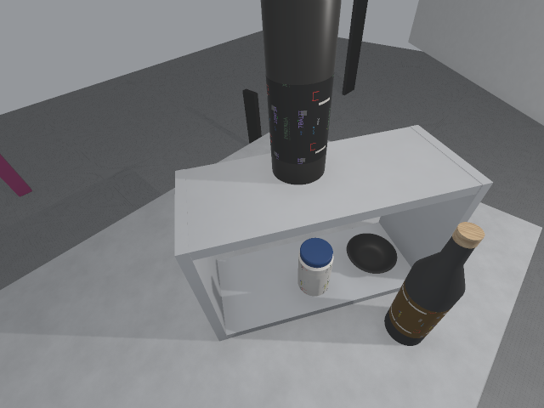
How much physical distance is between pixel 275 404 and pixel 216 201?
369 mm

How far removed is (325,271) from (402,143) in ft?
0.905

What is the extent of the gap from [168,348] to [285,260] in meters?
0.306

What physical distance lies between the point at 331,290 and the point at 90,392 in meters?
0.501

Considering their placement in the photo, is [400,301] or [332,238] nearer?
[400,301]

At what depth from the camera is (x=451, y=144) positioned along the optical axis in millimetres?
2426

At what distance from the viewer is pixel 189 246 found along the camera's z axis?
0.359m

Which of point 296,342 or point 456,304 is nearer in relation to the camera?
point 296,342

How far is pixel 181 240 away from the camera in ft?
1.200

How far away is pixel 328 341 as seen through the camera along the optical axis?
0.546m

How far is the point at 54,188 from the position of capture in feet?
7.519

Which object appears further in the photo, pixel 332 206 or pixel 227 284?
pixel 227 284

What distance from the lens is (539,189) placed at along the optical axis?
6.451 ft

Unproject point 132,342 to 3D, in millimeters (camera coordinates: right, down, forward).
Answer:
(-288, 284, 566)

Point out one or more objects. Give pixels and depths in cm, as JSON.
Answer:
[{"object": "bowl", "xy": [371, 253], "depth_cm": 66.0}, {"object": "jar", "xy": [314, 266], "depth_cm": 51.5}, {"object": "bottle", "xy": [432, 287], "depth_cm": 40.3}]

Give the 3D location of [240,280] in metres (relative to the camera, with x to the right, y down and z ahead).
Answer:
(-0.071, 0.177, 0.632)

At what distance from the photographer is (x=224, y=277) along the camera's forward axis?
0.641 m

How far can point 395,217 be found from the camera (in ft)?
2.138
